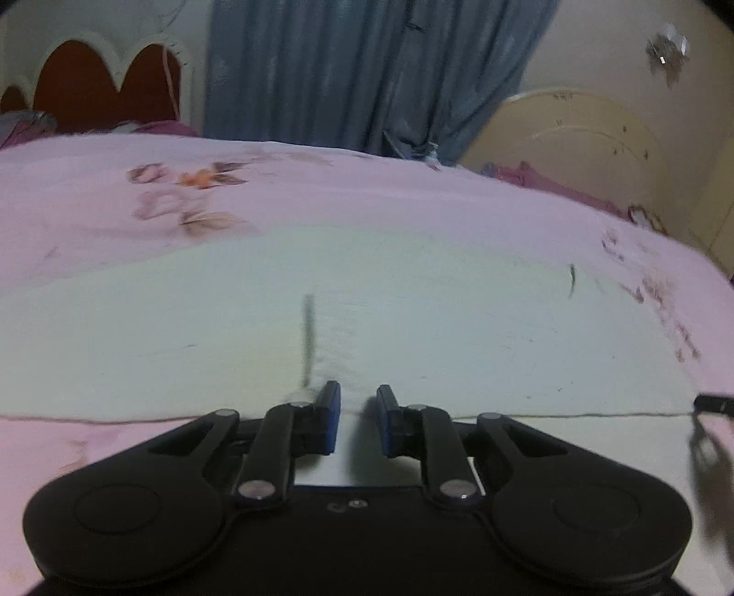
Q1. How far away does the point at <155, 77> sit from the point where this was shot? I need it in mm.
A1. 969

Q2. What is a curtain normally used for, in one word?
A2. Privacy

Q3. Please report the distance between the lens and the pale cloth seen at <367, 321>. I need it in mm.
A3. 183

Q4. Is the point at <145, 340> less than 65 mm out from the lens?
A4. no

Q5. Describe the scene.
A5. A black gripper with two blue-tipped fingers points toward a pale, slightly greenish cloth spread on a pink floral sheet. Behind it are a blue-grey curtain and what look like headboards, one reddish-brown with a pale border and one cream.

